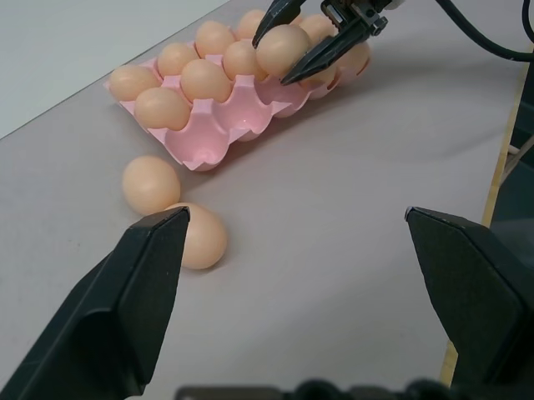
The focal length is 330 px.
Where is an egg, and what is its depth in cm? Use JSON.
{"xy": [282, 47], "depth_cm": 25.5}
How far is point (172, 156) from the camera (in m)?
0.251
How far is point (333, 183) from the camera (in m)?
0.257
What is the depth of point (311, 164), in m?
0.270
